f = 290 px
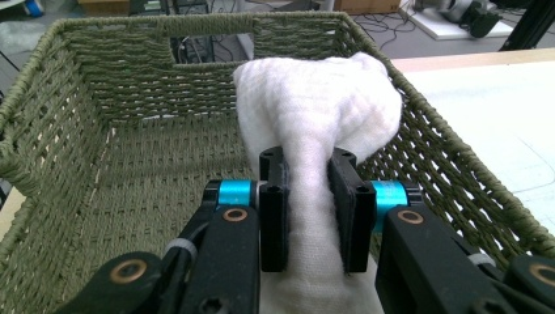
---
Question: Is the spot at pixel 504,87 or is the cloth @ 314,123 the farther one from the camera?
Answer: the spot at pixel 504,87

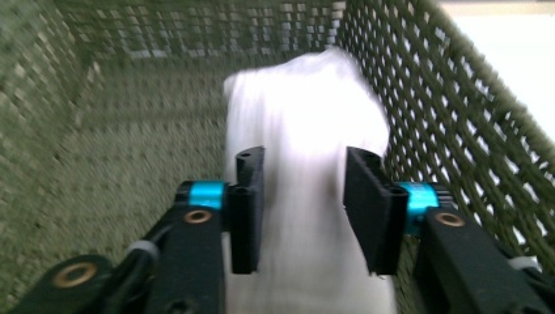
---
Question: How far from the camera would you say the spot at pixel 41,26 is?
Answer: 19.9 cm

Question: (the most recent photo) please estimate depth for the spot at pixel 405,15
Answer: 18.7 cm

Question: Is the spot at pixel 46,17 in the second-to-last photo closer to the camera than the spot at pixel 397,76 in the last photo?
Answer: nope

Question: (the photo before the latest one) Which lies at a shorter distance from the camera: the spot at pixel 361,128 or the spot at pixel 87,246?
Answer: the spot at pixel 361,128

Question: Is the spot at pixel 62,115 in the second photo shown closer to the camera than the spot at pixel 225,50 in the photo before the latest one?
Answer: yep

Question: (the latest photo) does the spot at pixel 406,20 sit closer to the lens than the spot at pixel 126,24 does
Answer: yep

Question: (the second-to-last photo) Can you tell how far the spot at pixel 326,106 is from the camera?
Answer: 12.0 cm

